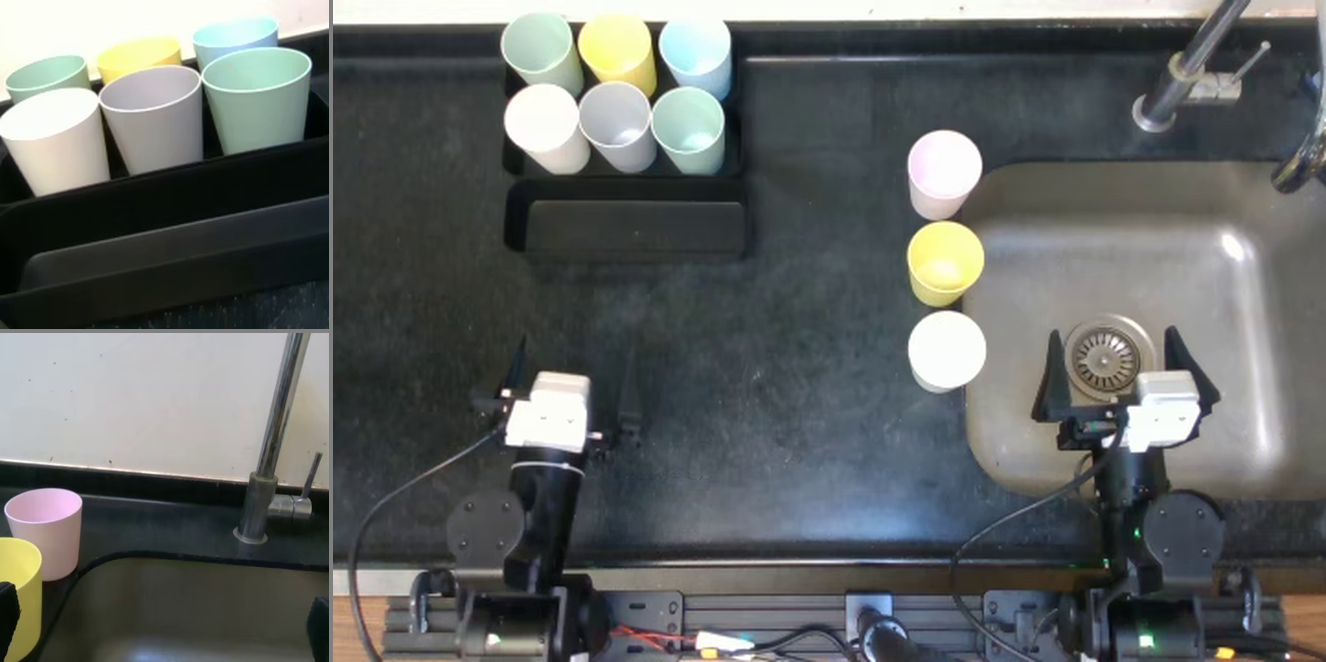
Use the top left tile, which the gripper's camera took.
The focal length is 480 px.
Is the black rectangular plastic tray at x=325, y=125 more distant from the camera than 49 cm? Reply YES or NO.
NO
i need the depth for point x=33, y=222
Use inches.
14.1 in
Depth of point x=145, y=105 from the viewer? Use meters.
0.412 m
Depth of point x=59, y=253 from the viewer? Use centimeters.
36.9 cm
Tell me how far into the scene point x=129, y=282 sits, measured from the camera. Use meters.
0.285 m
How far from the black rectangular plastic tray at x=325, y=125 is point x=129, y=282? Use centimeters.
21.4 cm
